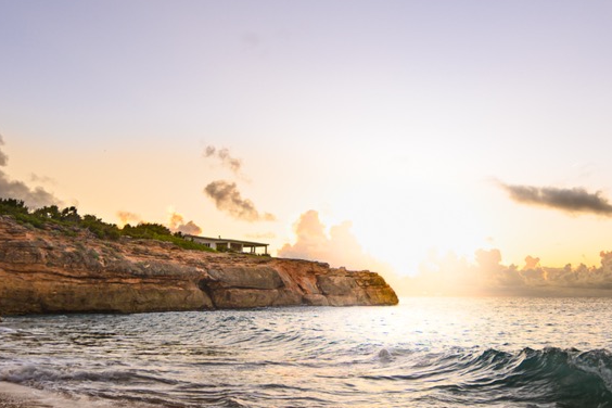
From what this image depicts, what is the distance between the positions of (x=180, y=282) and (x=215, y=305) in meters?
7.35

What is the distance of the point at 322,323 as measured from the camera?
45.8 meters

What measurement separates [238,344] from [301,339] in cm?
379

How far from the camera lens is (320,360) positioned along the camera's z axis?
19.3 metres

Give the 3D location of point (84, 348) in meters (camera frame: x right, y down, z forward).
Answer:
(-7.33, 4.80, 22.01)

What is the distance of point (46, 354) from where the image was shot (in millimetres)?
19321

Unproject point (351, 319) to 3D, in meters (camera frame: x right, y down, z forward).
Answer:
(4.53, 10.34, 55.47)

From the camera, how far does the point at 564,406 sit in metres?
11.8

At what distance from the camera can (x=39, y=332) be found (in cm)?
3021

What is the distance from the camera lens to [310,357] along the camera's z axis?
2028 centimetres

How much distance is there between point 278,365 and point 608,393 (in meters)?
9.15

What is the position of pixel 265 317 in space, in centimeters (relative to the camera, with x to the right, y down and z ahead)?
(-306, 954, 5342)

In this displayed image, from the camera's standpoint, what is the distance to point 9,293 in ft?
151

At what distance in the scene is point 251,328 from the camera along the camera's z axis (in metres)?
36.8

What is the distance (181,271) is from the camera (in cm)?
6102

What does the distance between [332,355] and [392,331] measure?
19.1m

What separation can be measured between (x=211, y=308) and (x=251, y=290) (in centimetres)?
582

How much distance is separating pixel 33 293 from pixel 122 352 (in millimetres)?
30115
